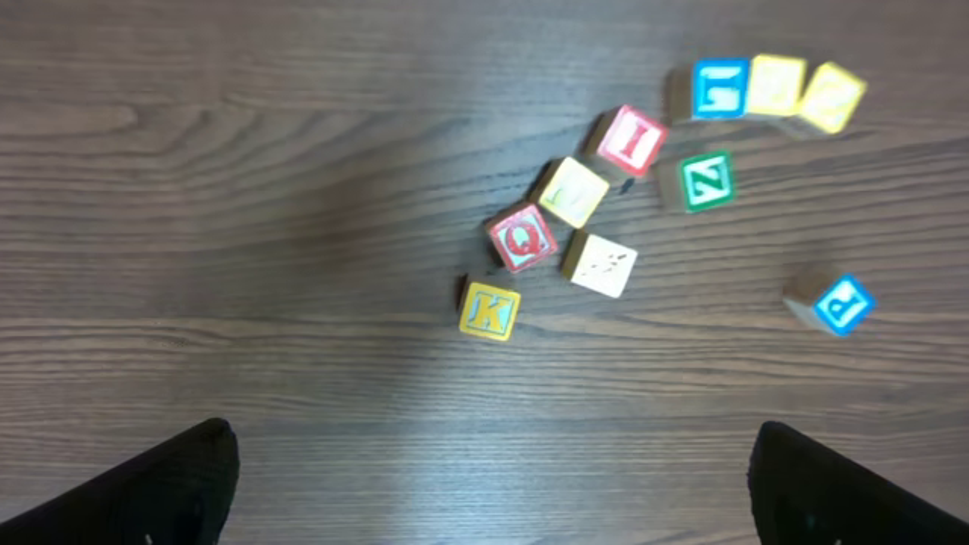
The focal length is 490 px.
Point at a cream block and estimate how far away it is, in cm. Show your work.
Location: (601, 264)
Opposite edges: (587, 287), (606, 239)
Size in pixels = √((606 - 587)² + (287 - 239)²) = 52 px
Real size ≈ 2.9 cm
Depth = focal length · real size / size in pixels = 490 · 2.9 / 52 = 27.3 cm
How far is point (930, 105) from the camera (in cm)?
30.9
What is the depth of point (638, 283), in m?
0.316
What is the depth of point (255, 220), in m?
0.288
